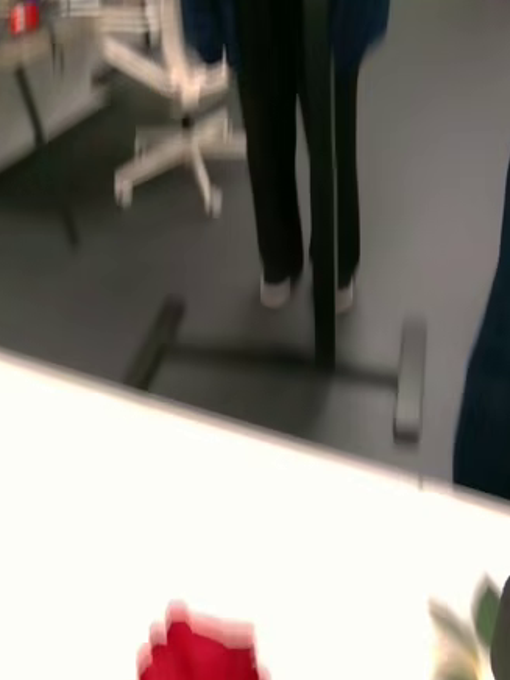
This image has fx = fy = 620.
1. From the camera's point of view, is pixel (379,499) more than 1 metre away? Yes or no?
No.
2. How far away from the viewer does pixel (56,278) sit? [metres] Roughly is fine.
2.0 metres.
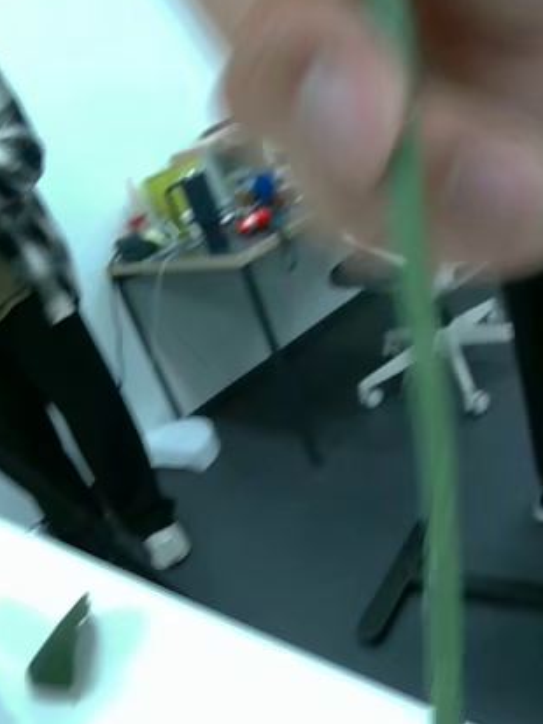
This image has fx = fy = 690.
3. From the camera's point of view, is pixel (60,376) more than 4 metres away? Yes or no?
No.
4. How far away from the viewer does pixel (330,347) sit? [metres] Roughly is fine.
3.0 metres.
